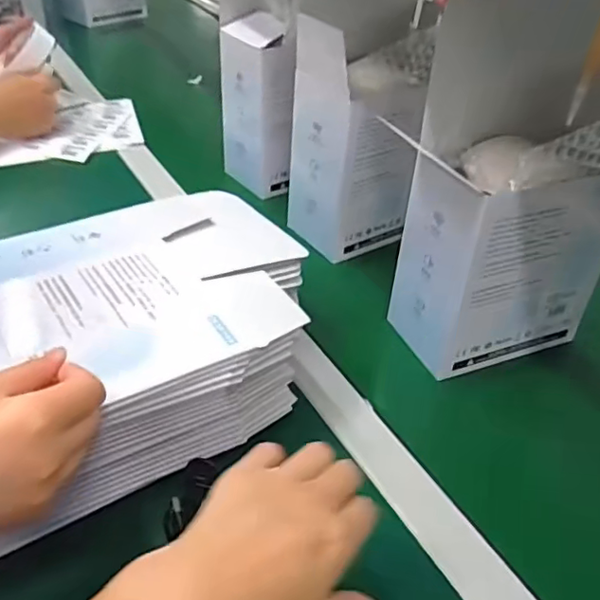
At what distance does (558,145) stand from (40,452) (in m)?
0.384

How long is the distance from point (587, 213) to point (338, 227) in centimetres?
25.1

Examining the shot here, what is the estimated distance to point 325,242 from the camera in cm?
65.2

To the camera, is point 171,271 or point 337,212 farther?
point 337,212

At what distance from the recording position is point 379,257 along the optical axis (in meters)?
0.675

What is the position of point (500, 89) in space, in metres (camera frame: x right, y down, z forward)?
(0.164, -0.172, 0.477)

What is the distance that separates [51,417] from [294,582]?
138mm

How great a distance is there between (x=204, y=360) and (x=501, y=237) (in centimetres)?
23.6

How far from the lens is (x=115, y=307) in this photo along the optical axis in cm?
41.8

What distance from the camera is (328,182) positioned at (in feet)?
2.011

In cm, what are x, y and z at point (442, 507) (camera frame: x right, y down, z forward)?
(10.2, 14.9, 41.0)

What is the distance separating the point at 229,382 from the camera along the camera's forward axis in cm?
39.5

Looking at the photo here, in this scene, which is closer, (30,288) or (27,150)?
(30,288)

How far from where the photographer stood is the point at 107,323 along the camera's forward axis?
1.325ft

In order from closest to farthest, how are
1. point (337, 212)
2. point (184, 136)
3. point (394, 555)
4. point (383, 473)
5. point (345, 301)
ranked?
point (394, 555) < point (383, 473) < point (337, 212) < point (345, 301) < point (184, 136)

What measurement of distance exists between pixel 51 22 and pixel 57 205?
76.9cm

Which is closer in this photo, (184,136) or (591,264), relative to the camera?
(591,264)

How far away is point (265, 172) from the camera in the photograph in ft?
2.434

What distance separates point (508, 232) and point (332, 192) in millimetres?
225

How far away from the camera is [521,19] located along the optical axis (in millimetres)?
449

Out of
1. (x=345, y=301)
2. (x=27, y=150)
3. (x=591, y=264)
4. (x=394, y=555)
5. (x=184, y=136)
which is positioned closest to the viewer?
(x=394, y=555)

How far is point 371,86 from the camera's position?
0.576 metres

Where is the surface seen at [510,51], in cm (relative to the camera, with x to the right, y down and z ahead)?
(16.6, -19.6, 46.3)
